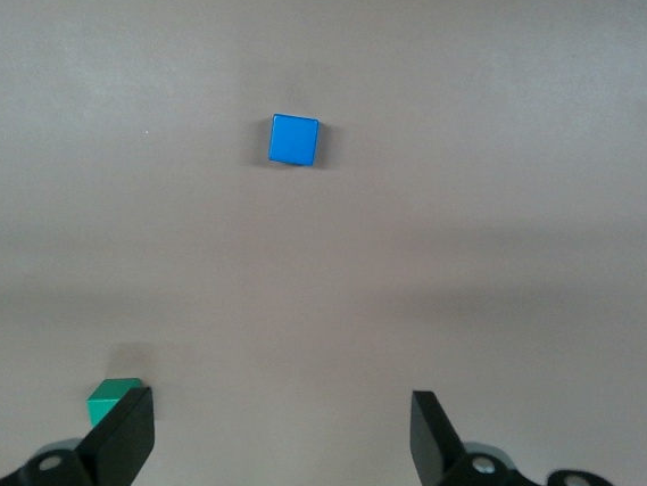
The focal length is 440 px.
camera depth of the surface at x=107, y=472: 116 mm
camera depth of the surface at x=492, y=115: 522 mm
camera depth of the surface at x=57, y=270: 557 mm
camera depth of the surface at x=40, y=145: 519 mm
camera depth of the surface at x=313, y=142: 481 mm
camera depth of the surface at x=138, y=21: 488 mm
